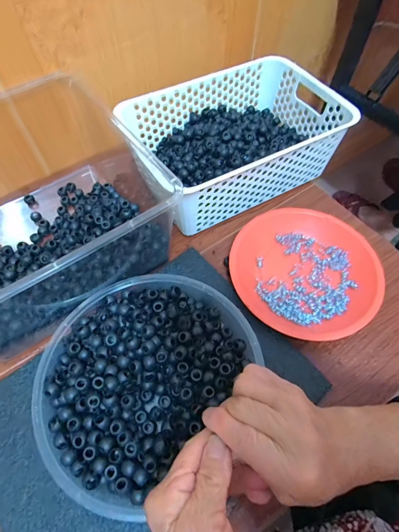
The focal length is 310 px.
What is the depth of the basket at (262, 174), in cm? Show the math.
Edge pixels: (177, 204), (360, 118)
True size ≈ 32.0 cm
Size in the image = sqrt((360 - 177)^2 + (204 - 118)^2) = 202 px
Depth = focal length * true size / size in the image = 310 * 32.0 / 202 = 49.1 cm
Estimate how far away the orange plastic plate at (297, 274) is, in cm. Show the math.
Edge pixels: (229, 276), (384, 276)
True size ≈ 21.1 cm
Size in the image = 384 - 229 = 155 px
Depth = focal length * true size / size in the image = 310 * 21.1 / 155 = 42.2 cm
